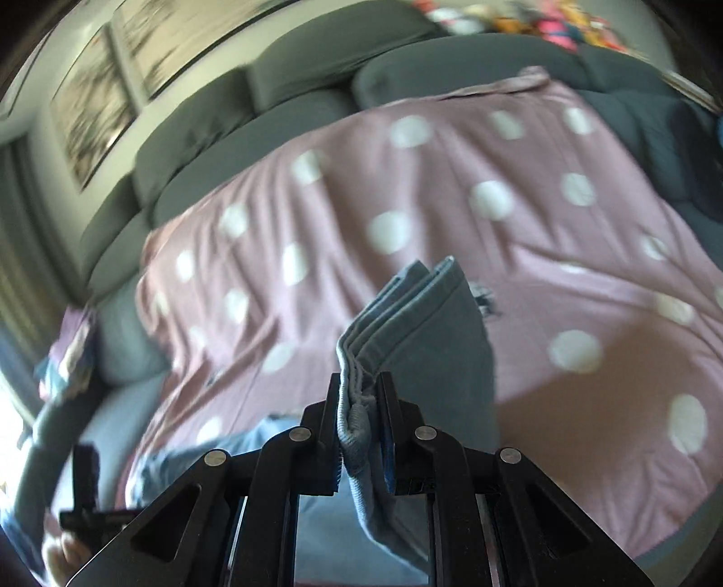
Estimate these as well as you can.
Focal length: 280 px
> I want to know how far the point at (284, 219) is from the camera. Answer in a sentence.
It's about 498 mm away.
> For my depth test, please say which of the point at (281, 294) and the point at (567, 401) is the farther object. Answer in a sentence.
The point at (281, 294) is the more distant one.
> What is the depth value of the point at (136, 299)? Tell me briefly.
Looks like 707 mm.
> From where this photo was taken, how far away is the point at (393, 429)? Answer in a sentence.
I'd estimate 78 mm.
> Who is nearer to the camera, the point at (254, 252) or the point at (461, 345)? Answer in a sentence.
It's the point at (461, 345).
